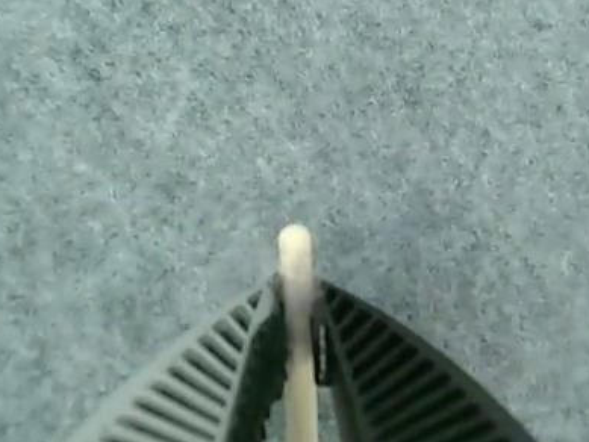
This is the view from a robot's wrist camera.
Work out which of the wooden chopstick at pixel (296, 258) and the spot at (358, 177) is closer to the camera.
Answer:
the wooden chopstick at pixel (296, 258)
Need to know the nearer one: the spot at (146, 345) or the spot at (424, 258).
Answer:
the spot at (146, 345)
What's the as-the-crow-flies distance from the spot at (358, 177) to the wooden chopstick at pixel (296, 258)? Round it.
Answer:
0.06 m
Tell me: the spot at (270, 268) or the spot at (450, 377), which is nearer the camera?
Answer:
the spot at (450, 377)
